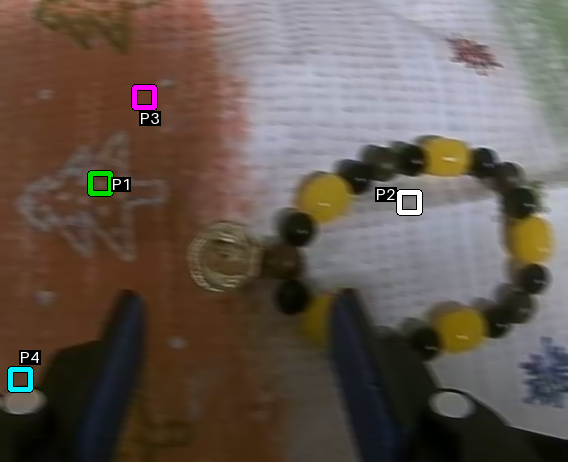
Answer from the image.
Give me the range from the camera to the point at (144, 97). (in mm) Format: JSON {"value_mm": 155}
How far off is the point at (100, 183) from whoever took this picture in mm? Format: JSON {"value_mm": 145}
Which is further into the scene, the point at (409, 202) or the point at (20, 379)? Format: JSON {"value": "point at (409, 202)"}
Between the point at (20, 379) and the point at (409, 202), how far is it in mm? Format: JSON {"value_mm": 124}
